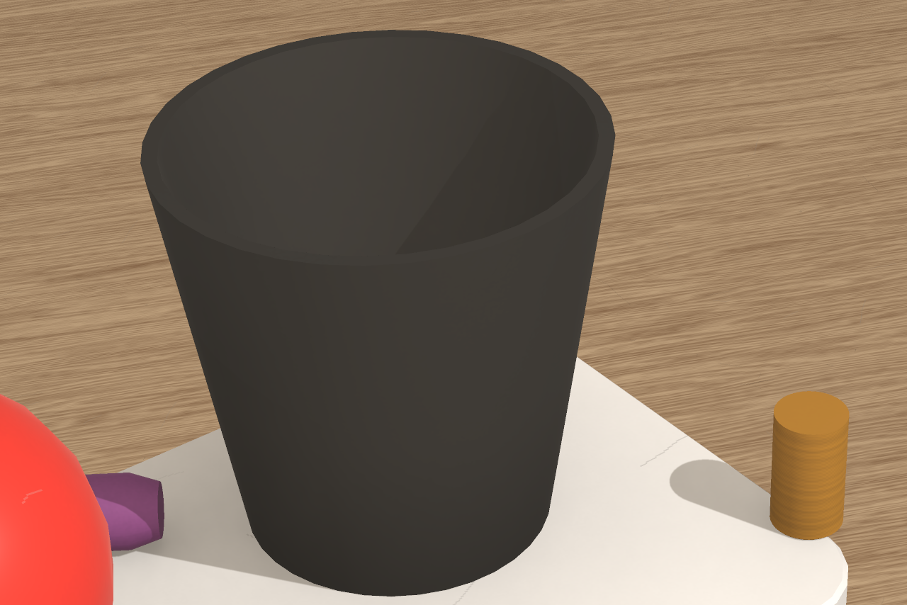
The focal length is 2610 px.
**Question:** Tell me which of the spot at pixel 800,263 and the cup at 395,357 is more distant from the lens.
**Answer:** The spot at pixel 800,263

**Question:** What distance is the cap at 808,465 from the camera at?
**Answer:** 49.2 cm

**Question:** What is the direct line distance between the cap at 808,465 and the cup at 395,357?
**Answer:** 9.0 cm

**Question:** camera to the spot at pixel 255,385 distance pls
**Answer:** 46.6 cm

